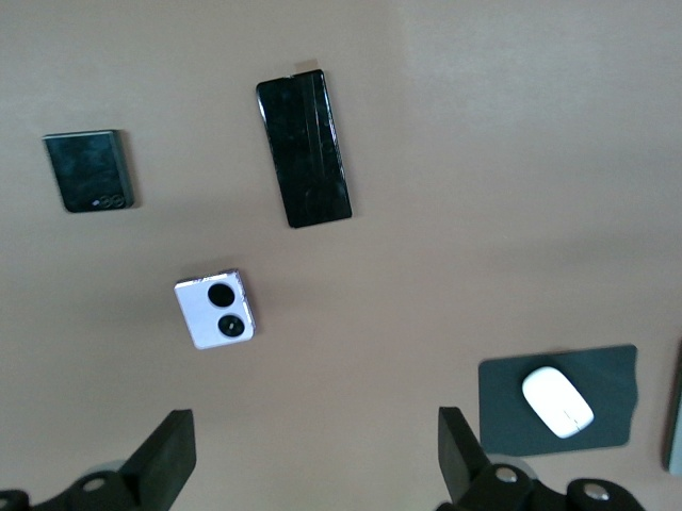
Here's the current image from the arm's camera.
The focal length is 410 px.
Q1. What depth does the camera see the spot at (160, 158) at?
A1. 0.447 metres

Q2. The spot at (266, 456) and the spot at (515, 28): which is further from the camera?
A2. The spot at (266, 456)

Q3. Is distance camera to the spot at (345, 361) smaller than 0.3 metres?
A3. No

Q4. please estimate depth for the spot at (659, 26)
A4. 0.416 metres

Q5. Estimate how far from the lens the spot at (103, 76) is.
A5. 0.420 metres

Q6. From where this photo was taken, how far away is the spot at (484, 100)?
A6. 0.434 metres

